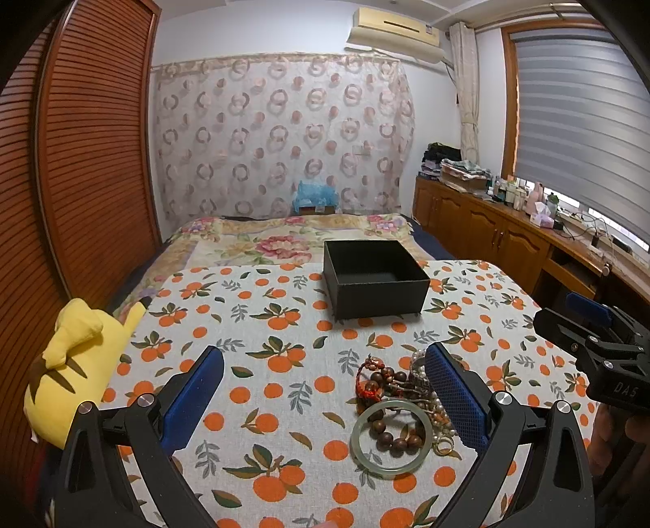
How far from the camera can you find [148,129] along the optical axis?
1.47 metres

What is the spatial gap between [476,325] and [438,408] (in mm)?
175

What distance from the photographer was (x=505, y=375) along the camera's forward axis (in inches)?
9.25

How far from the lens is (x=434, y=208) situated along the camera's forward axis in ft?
6.53

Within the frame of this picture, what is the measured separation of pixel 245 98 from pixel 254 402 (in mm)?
2169

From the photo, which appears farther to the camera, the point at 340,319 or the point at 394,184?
the point at 394,184

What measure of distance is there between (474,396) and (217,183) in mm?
2244

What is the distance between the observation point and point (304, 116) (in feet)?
5.82

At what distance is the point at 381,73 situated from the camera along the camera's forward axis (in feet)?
5.31

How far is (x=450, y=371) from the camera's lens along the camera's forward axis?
8.5 cm

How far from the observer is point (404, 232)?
141.0 cm

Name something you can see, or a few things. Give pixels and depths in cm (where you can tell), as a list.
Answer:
- yellow plush toy [77,362]
- pale green bangle [391,436]
- bed [284,240]: 127.1 cm

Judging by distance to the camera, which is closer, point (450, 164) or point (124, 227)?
point (124, 227)

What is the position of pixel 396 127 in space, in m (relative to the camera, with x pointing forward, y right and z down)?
(1.881, 0.638, -1.332)

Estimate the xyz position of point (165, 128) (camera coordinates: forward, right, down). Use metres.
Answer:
(1.534, -1.358, -1.260)

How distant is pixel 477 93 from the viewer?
145.5 cm

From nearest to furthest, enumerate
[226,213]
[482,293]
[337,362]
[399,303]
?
[337,362]
[399,303]
[482,293]
[226,213]

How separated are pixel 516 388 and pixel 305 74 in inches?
90.53
